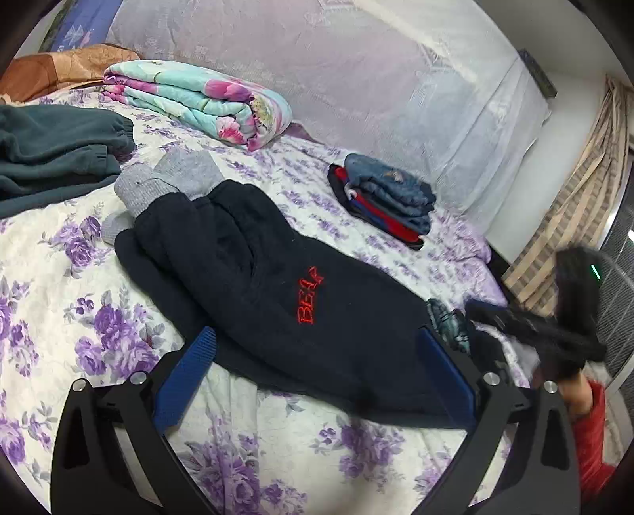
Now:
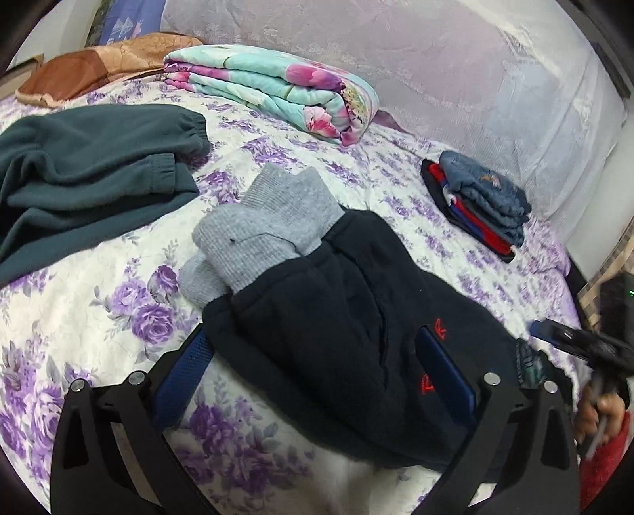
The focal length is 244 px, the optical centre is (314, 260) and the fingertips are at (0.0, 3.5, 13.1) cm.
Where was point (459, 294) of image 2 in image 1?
[339, 254]
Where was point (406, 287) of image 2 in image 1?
[279, 238]
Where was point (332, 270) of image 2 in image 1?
[206, 211]
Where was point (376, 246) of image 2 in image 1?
[249, 203]
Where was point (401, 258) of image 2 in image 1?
[276, 218]
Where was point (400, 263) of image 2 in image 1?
[275, 222]
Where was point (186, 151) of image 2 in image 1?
[116, 146]
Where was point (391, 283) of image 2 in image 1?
[263, 232]
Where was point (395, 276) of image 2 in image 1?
[269, 230]
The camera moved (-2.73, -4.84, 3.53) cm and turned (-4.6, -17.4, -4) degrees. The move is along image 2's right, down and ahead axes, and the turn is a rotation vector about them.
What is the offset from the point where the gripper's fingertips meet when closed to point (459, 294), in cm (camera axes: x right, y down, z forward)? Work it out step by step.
In image 1: (339, 254)
Lens distortion: too large to triangulate
Depth by eye ≈ 18.1 cm
Right of the camera ≈ 12.4 cm
Down from the camera ≈ 3.0 cm
Offset = (right, down, depth) − fingertips = (12.4, 3.0, 18.1) − (0.0, 3.5, 13.1) = (12.4, -0.5, 5.0) cm
Would the fingertips close on that exact spot? no
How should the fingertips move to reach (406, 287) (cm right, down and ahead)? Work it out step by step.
In image 1: (279, 238)
Lens distortion: small
Corrected for the turn = (279, 238) rotated by (4.6, 17.4, 4) degrees = (356, 218)
Shift in y = 218 − 287 = -69 px
Pixels from centre = 218 − 260 = -42 px
Depth = (focal length × move down − pixels from centre × move ahead) / shift = (244 × (-4.84) − (-42) × 3.53) / (-69) = (-1180.96 − (-148.26)) / (-69) = -1032.7 / (-69) = 15.0 cm
Right of the camera ≈ 6.0 cm
Down from the camera ≈ 1.7 cm
Offset = (right, down, depth) − fingertips = (6.0, 1.7, 15.0) − (0.0, 3.5, 13.1) = (6.0, -1.8, 1.9) cm
Would the fingertips close on that exact spot? no
